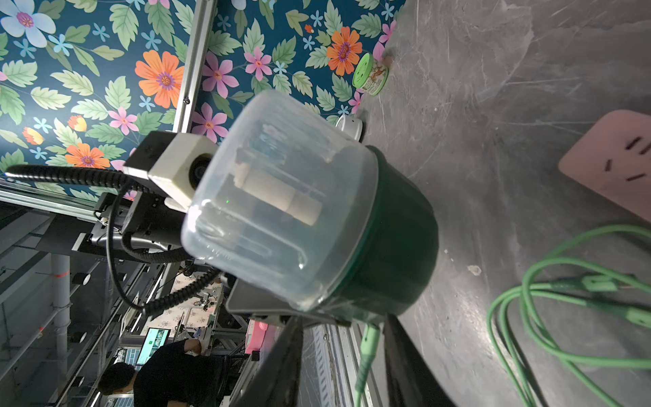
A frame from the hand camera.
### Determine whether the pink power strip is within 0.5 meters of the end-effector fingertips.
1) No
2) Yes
2

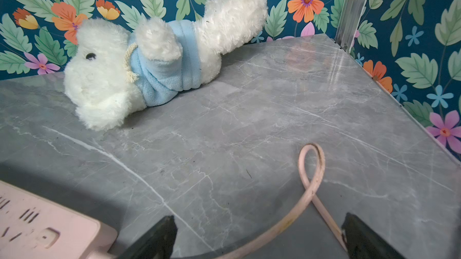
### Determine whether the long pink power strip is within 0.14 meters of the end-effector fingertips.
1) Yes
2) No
2

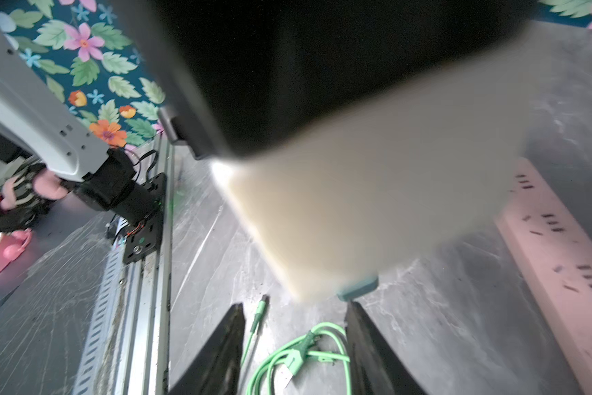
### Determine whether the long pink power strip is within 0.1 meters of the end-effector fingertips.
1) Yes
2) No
2

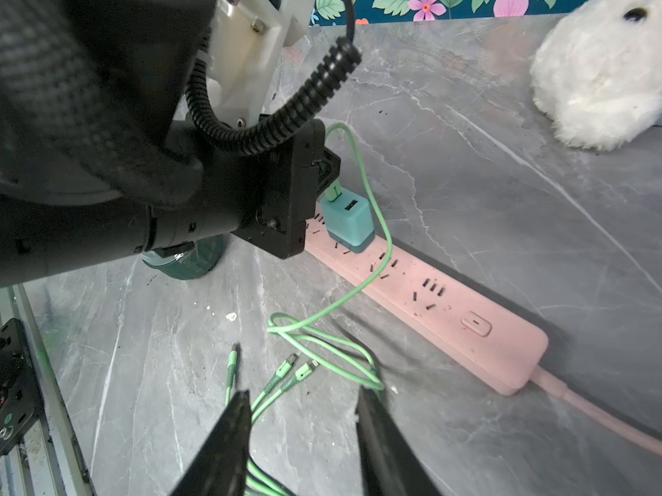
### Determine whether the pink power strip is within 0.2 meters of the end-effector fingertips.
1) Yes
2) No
1

